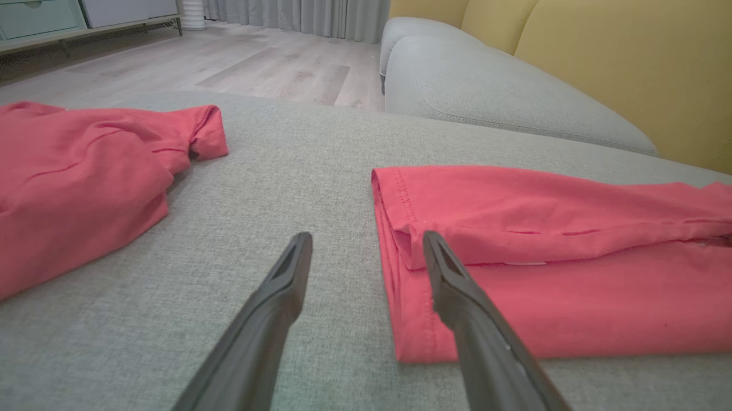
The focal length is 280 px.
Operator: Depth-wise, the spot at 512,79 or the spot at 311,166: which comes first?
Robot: The spot at 311,166.
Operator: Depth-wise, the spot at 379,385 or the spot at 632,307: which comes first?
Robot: The spot at 379,385.
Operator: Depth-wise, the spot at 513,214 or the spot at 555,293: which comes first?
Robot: The spot at 555,293.
